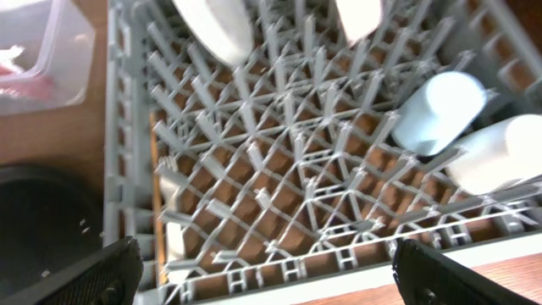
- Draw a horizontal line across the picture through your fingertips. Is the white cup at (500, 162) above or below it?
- Above
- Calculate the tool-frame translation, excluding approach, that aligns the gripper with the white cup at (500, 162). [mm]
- Right: 236 millimeters; down: 54 millimeters
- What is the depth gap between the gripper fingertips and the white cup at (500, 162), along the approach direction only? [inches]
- 7.1 inches
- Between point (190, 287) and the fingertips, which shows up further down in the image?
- Point (190, 287)
